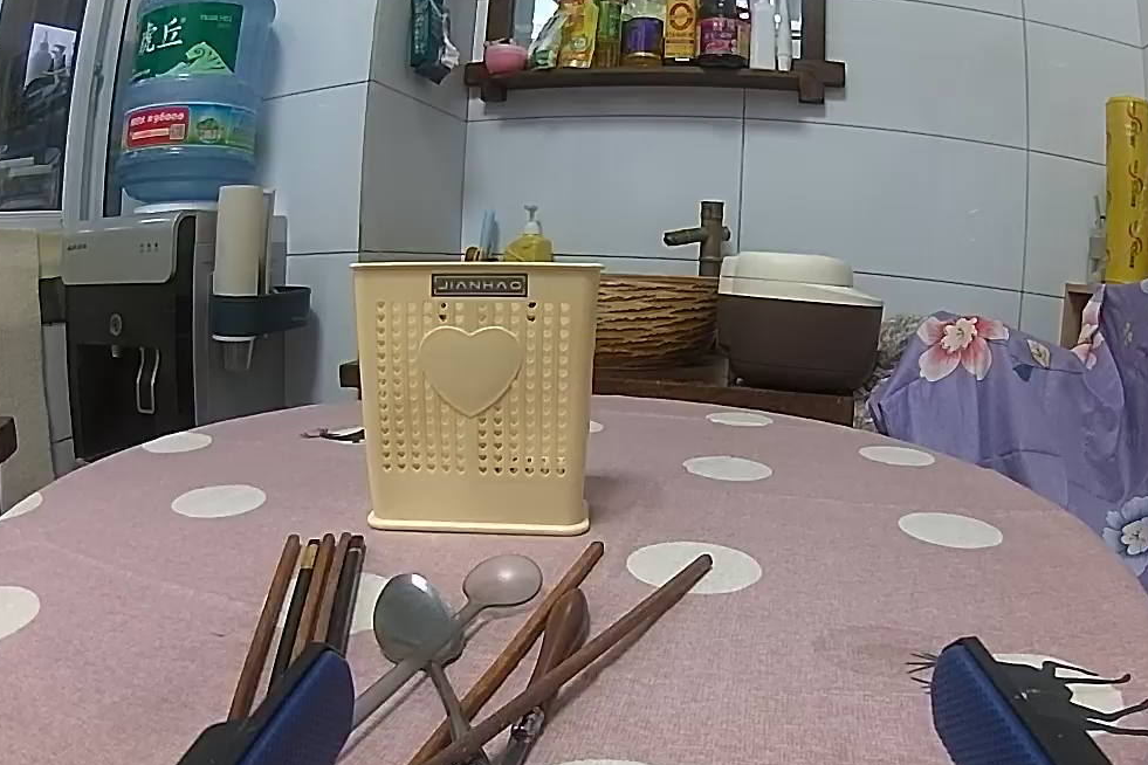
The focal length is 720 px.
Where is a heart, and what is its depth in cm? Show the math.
Position in the image: (472, 369)
Opposite edges: (435, 328), (506, 390)
Span in pixels = √((506 − 435)² + (390 − 328)²) = 94 px
Physical span ≈ 5.2 cm
Distance from the camera = focal length × physical span ÷ span in pixels = 720 × 5.2 ÷ 94 = 39.8 cm
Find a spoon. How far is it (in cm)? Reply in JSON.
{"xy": [406, 617], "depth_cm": 27.6}
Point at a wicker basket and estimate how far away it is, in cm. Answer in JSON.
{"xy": [653, 321], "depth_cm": 105.3}
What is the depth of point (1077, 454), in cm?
86.5
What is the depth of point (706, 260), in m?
1.324
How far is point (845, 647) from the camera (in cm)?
29.4
